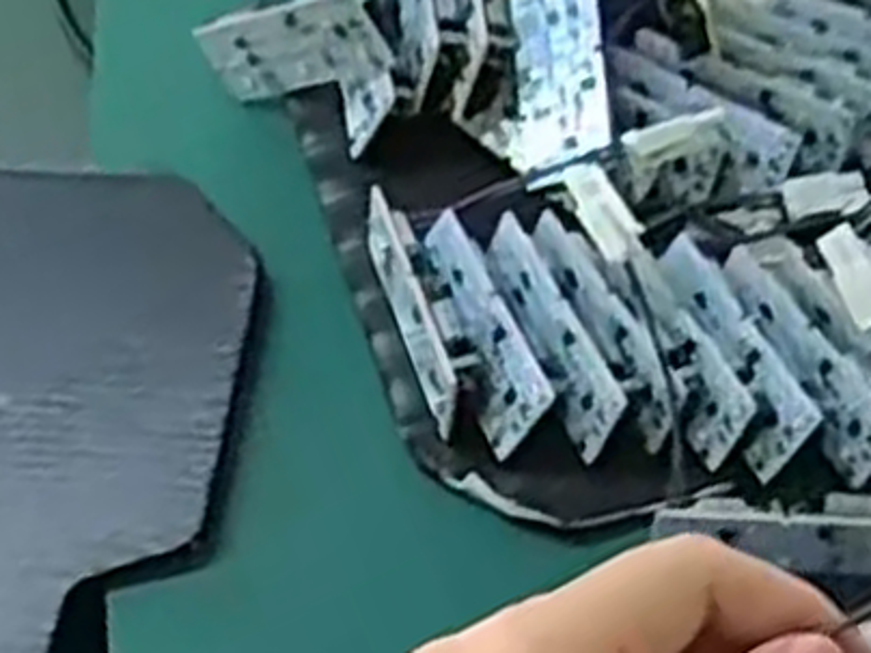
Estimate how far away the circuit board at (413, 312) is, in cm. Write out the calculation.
Opposite edges: (372, 186), (450, 434)
Real size: about 6.6 cm
Size in pixels = sqrt((450 - 372)^2 + (434 - 186)^2) = 260 px
Focal length: about 1600 px
Depth = focal length * real size / size in pixels = 1600 * 6.6 / 260 = 40.6 cm
